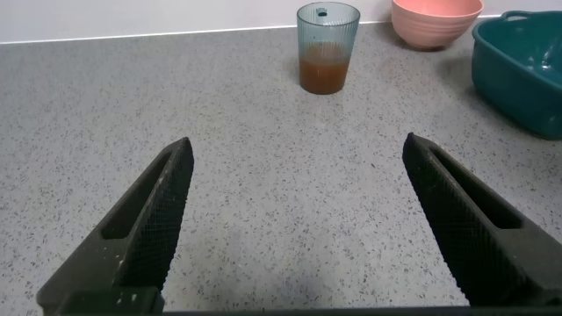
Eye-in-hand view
Q1. how wide would u say the liquid is
A1. about 6.8 cm

Q2. what is distance of the liquid to the camera
A2. about 39.0 cm

